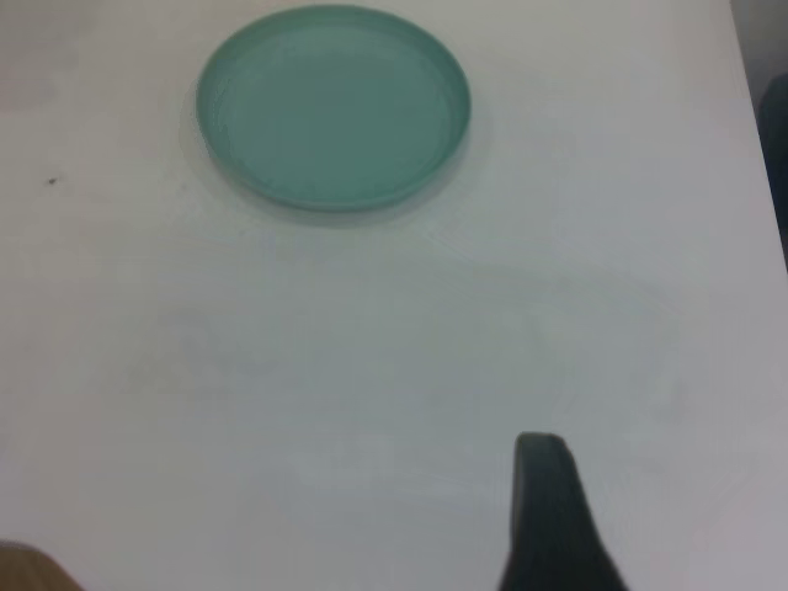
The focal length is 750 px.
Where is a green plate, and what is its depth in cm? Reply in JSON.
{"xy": [335, 106], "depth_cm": 58.2}
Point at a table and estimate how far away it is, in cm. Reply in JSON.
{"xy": [369, 369], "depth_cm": 47.2}
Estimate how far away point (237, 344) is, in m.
0.478
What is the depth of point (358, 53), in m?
0.613
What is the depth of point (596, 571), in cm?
8.7
